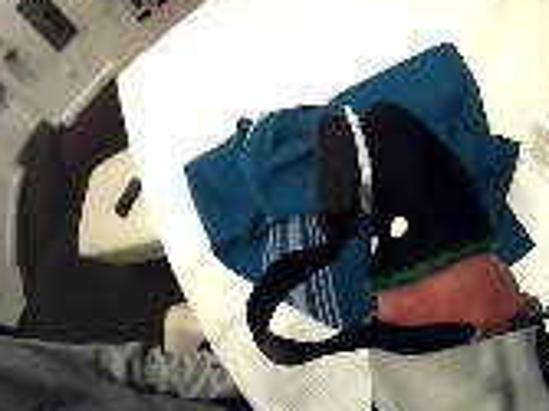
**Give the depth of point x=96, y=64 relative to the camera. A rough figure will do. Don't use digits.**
two thousand fifty-one millimetres

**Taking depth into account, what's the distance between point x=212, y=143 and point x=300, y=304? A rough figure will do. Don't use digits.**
two hundred seventy-nine millimetres

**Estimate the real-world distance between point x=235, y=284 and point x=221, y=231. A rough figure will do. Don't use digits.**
seventy millimetres

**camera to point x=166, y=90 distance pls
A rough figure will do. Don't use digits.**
five hundred twenty-two millimetres

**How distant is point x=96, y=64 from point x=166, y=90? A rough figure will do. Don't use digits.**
two thousand four hundred eighty-nine millimetres

